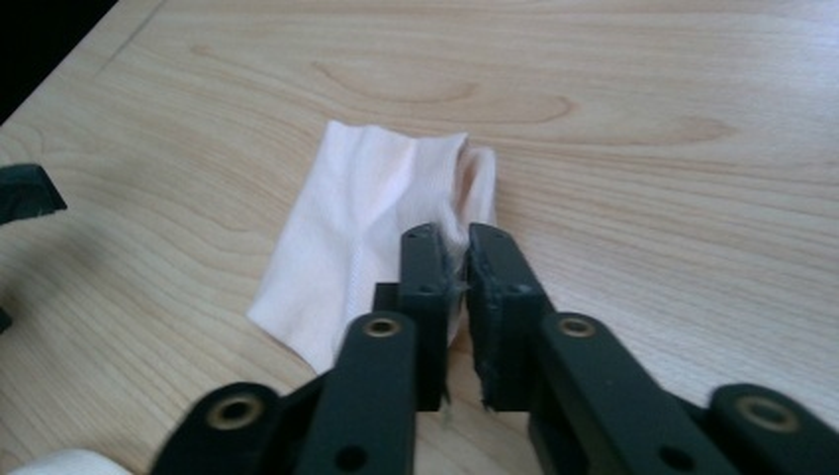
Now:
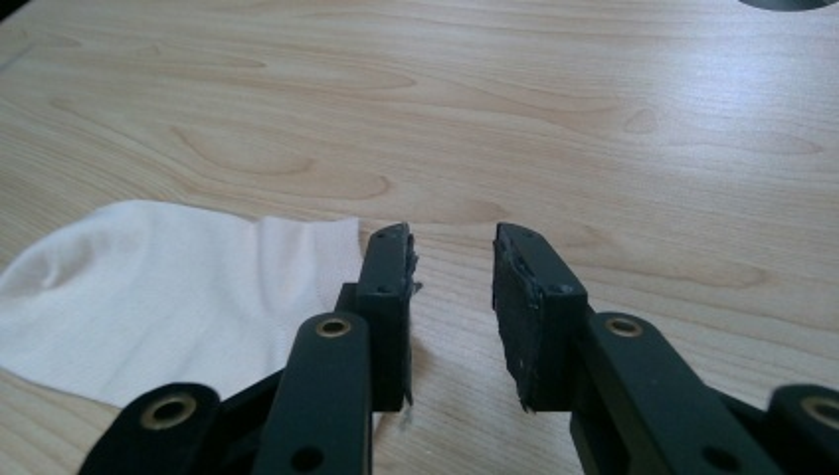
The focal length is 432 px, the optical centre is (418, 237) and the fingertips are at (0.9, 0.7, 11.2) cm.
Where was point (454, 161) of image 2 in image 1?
[650, 74]
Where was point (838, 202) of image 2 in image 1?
out of view
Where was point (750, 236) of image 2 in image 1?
out of view
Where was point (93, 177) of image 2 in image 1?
[242, 116]
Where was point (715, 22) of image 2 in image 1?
out of view
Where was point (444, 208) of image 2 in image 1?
[644, 128]
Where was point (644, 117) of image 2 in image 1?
out of view
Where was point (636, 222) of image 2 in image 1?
out of view
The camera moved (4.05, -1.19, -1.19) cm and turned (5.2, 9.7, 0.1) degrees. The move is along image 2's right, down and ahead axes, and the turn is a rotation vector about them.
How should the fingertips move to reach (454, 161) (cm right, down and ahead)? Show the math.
In image 1: (650, 74)
Lens distortion: small
With the camera's turn undone = (650, 74) rotated by (-5.2, -9.7, -0.1) degrees = (558, 127)
Disparity in x = 558 - 454 = 104 px
Pixels from centre = 558 - 418 = 140 px
Depth = (focal length * move right - pixels from centre * move ahead) / disparity = (432 * 4.05 - 140 * (-1.19)) / 104 = (1749.6 - (-166.6)) / 104 = 1916.2 / 104 = 18.4 cm
Right of the camera = (x - centre x) * depth / focal length = (454 - 418) * 18.4 / 432 = 1.5 cm
Down from the camera = (y - centre y) * depth / focal length = (161 - 237) * 18.4 / 432 = -3.2 cm
From the fingertips = (right, down, depth) - fingertips = (1.5, -3.2, 18.4) - (0.9, 0.7, 11.2) = (0.6, -3.9, 7.2) cm
If I closed now, would that point be between the fingertips? no
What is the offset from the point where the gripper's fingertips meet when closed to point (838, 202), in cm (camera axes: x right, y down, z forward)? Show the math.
In image 1: out of view, so can't triangulate
Depth by eye ≈ 13.9 cm
Right of the camera = (x - centre x) * depth / focal length = (838 - 418) * 13.9 / 432 = 13.5 cm
Down from the camera = (y - centre y) * depth / focal length = (202 - 237) * 13.9 / 432 = -1.1 cm
From the fingertips = (right, down, depth) - fingertips = (13.5, -1.1, 13.9) - (0.9, 0.7, 11.2) = (12.6, -1.8, 2.7) cm
If I closed now, would that point be between the fingertips? no
